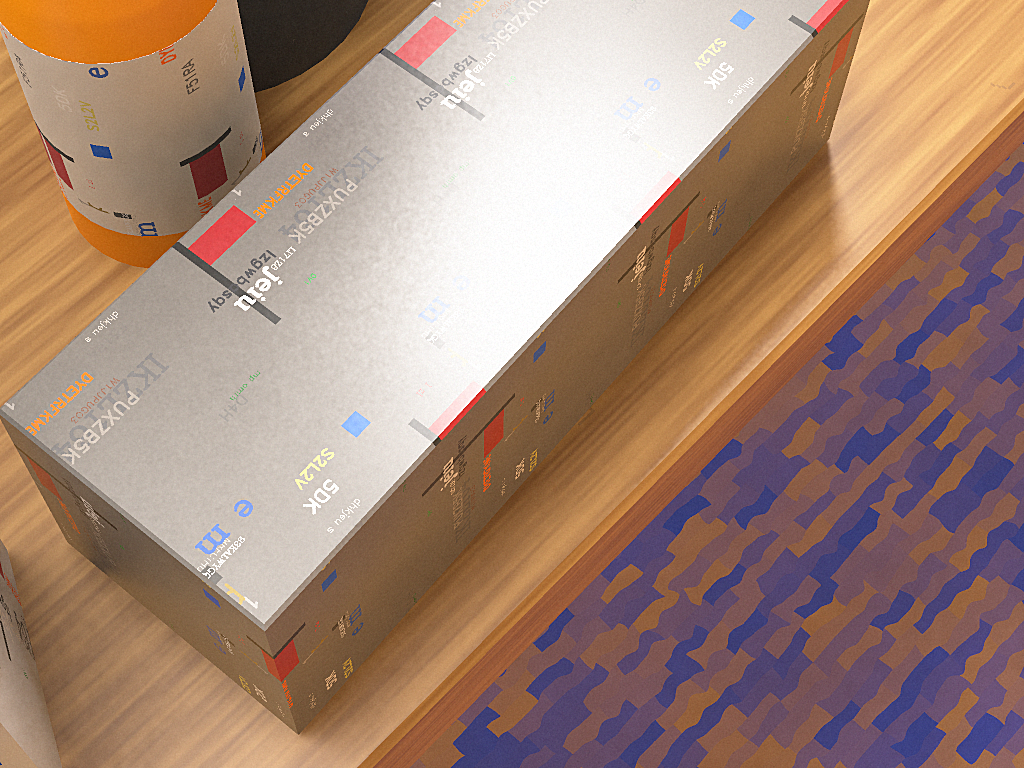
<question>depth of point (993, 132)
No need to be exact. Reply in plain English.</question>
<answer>The distance between the lens and point (993, 132) is 45 cm.</answer>
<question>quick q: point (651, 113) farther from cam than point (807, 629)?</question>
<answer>No.</answer>
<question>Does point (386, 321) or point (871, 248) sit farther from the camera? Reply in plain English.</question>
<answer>Comparing point (871, 248) and point (386, 321), the more distant object is point (871, 248).</answer>
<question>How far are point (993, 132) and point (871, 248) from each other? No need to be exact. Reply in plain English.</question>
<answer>The 3D distance between point (993, 132) and point (871, 248) comes to 5 cm.</answer>
